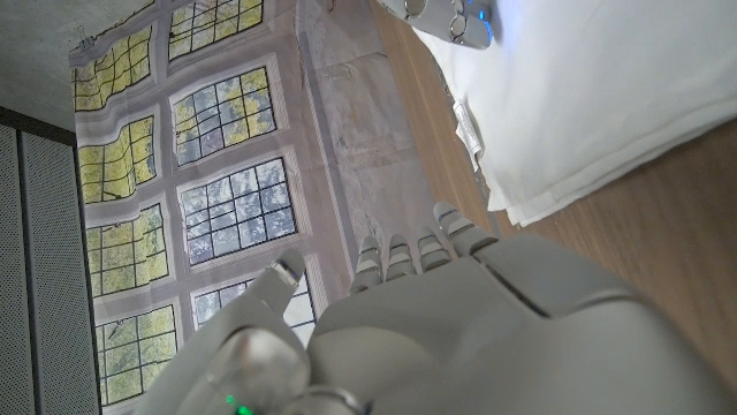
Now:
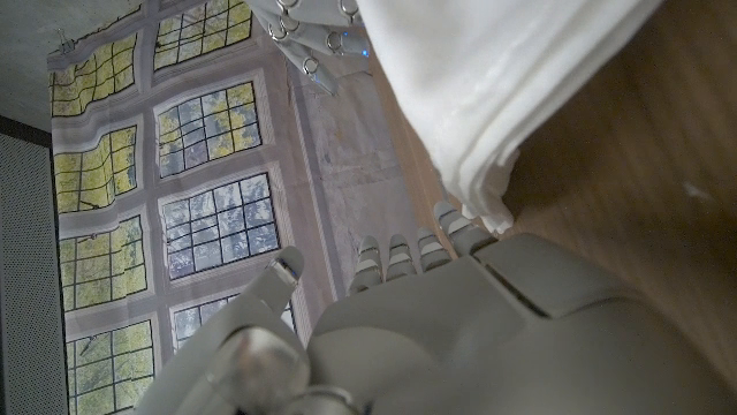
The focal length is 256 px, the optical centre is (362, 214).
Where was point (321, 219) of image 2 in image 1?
[337, 202]
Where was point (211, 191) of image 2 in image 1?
[227, 178]
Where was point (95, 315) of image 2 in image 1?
[120, 300]
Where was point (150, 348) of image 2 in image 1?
[173, 332]
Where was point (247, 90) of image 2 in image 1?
[260, 75]
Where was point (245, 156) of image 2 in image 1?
[260, 141]
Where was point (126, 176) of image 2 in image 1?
[145, 166]
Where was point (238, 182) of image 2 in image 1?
[254, 168]
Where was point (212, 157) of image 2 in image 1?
[228, 143]
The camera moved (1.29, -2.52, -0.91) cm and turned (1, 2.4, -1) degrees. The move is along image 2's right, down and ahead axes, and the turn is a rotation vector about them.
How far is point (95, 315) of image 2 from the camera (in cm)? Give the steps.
Same point in image 1: (120, 300)
Lens distortion: small, but non-square pixels can throw off triangulation
Estimated depth ≈ 62.0 cm
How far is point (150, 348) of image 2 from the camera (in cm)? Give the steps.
Same point in image 1: (173, 332)
Lens distortion: small, but non-square pixels can throw off triangulation
Estimated depth ≈ 58.0 cm
